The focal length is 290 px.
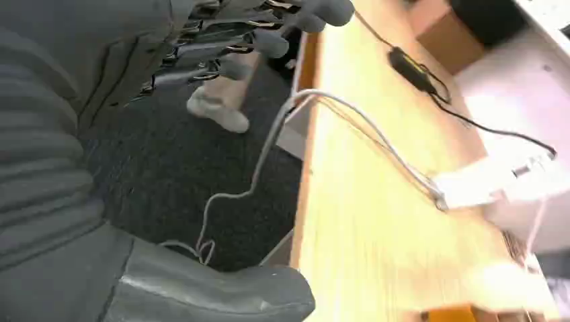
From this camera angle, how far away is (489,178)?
47.4 centimetres

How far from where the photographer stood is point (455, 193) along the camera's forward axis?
1.519ft

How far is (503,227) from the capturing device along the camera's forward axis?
56.6 centimetres

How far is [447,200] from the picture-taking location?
455 millimetres

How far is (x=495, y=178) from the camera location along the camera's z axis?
47.0 cm

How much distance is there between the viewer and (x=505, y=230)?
1.873ft

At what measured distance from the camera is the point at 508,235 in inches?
22.55

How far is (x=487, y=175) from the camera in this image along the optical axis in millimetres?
476
